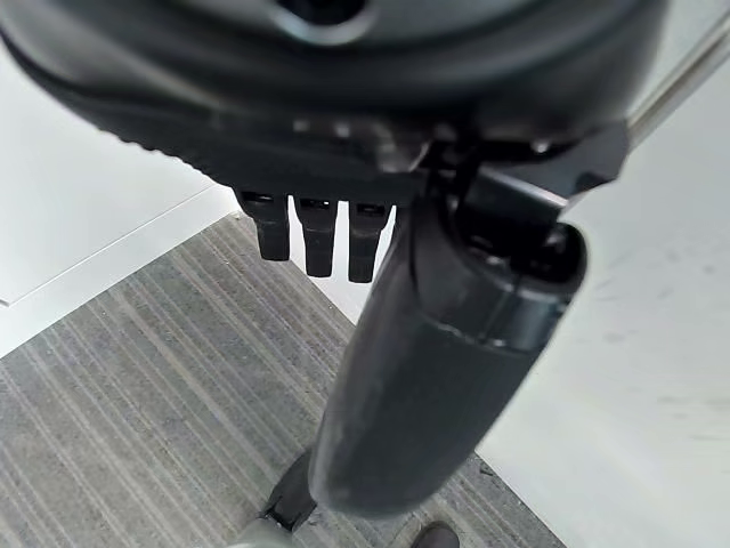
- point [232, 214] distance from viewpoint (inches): 29
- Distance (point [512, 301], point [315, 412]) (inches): 24
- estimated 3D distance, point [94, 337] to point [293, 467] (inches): 16
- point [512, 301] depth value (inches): 2
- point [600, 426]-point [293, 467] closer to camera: point [600, 426]
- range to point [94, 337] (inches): 24
